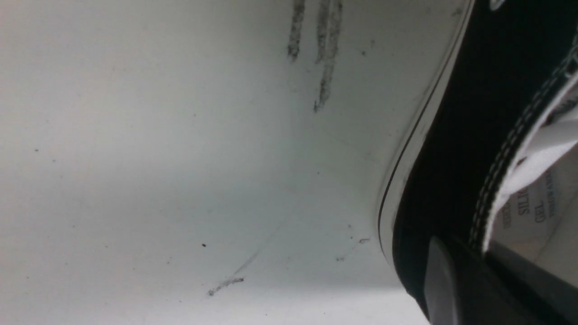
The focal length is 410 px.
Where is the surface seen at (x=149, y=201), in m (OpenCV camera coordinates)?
(-0.058, 0.015, 0.170)

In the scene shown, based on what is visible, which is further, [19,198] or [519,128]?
[19,198]

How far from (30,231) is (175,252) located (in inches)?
2.34

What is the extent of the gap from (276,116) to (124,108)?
0.059m

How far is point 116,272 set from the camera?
0.581 ft

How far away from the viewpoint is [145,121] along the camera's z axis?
161 mm

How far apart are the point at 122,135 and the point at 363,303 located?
0.128 metres

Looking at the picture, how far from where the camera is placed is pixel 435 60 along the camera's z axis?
0.162 metres

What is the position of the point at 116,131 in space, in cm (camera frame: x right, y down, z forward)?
(-6.8, -1.4, 16.1)

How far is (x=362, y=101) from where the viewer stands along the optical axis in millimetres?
165

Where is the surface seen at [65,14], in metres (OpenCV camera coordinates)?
(-0.081, -0.055, 0.149)

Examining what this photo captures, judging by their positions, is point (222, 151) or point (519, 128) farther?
point (222, 151)

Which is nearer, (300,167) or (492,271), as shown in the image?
(492,271)

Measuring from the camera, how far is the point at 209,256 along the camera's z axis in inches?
7.00

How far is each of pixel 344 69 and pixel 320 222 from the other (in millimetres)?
65

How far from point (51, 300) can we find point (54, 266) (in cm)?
1.7

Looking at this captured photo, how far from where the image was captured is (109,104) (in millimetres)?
158

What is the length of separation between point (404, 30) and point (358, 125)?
0.040 m

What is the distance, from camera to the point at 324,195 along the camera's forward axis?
0.571ft

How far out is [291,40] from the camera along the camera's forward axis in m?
0.156

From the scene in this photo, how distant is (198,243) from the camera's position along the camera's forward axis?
6.93 inches
